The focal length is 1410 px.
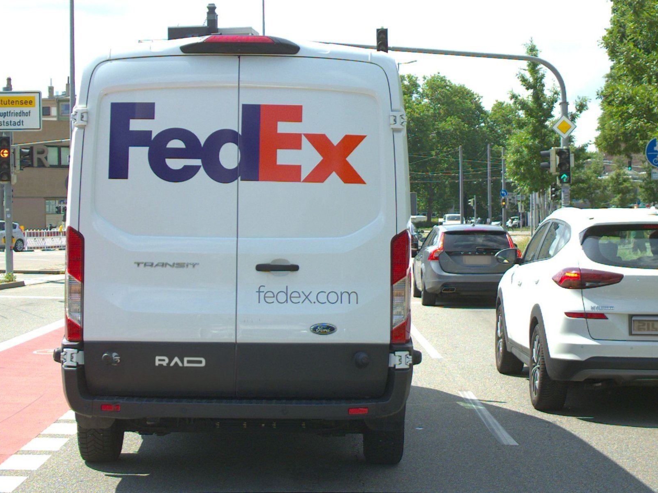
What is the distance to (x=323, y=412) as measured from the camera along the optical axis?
756cm

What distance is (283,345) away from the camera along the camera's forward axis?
754cm

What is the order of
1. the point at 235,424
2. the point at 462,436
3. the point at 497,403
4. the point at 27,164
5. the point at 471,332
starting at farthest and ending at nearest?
the point at 27,164
the point at 471,332
the point at 497,403
the point at 462,436
the point at 235,424

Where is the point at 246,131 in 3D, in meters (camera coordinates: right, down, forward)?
(-0.45, -0.62, 7.61)

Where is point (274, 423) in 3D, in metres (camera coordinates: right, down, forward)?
(-0.29, 0.93, 7.46)

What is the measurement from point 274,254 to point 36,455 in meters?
2.60

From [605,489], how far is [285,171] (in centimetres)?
261

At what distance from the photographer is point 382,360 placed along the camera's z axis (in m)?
7.60

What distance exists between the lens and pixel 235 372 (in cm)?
758

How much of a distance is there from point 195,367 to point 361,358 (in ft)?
2.95

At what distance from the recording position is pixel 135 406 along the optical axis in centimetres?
758

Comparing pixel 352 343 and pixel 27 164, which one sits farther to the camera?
pixel 27 164

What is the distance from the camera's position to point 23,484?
8.04 metres

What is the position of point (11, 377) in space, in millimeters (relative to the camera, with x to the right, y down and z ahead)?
(-2982, 1227, 13178)

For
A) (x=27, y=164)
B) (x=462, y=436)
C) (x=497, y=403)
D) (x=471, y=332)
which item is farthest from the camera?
(x=27, y=164)

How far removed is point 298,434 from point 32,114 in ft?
86.6

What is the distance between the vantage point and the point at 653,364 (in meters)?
10.4

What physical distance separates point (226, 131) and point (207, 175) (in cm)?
26

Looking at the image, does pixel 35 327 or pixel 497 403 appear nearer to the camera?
pixel 497 403

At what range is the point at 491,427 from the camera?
10488mm

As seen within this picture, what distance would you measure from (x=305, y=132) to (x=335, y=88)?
0.96 ft

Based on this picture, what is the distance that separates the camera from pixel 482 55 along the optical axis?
32.7 metres

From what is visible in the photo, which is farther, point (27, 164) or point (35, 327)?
point (27, 164)
